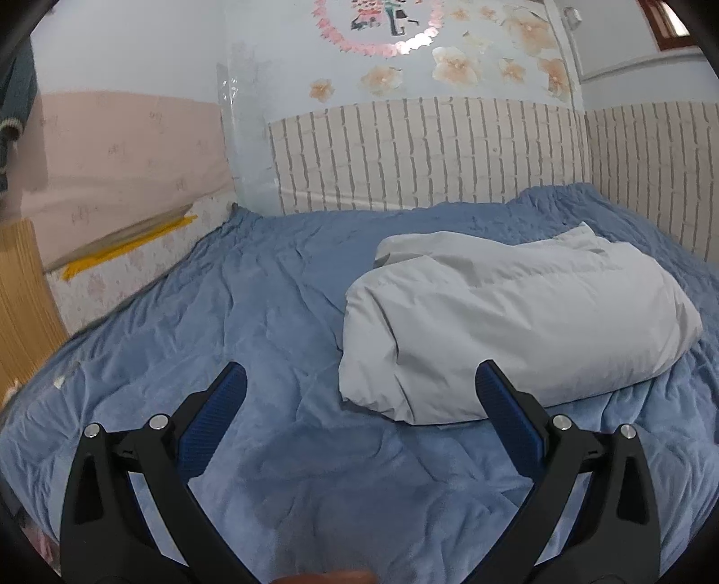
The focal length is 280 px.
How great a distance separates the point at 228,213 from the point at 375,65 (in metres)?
1.17

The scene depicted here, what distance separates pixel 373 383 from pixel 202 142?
150.4 centimetres

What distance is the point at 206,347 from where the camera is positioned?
1.426ft

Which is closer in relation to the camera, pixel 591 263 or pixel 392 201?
pixel 591 263

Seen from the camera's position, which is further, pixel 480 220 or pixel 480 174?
pixel 480 174

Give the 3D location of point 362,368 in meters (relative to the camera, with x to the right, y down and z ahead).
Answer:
(0.006, 0.063, 0.213)

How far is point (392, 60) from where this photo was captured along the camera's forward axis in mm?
1115

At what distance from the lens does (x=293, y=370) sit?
0.36 m

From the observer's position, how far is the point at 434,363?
20.5cm

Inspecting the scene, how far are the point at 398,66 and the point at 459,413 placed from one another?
158.9cm

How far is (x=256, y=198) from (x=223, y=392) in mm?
1689

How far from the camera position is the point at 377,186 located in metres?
1.45

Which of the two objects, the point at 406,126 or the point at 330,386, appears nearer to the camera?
the point at 330,386

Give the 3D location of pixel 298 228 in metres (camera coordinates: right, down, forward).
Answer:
(-0.267, -0.280, 1.279)

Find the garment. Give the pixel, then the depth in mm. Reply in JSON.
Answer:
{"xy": [516, 323], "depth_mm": 193}

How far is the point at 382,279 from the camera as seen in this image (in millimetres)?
272

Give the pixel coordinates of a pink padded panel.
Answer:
[117, 148]

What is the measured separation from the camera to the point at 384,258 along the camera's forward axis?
41.3 centimetres

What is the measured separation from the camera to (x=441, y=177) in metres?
1.35
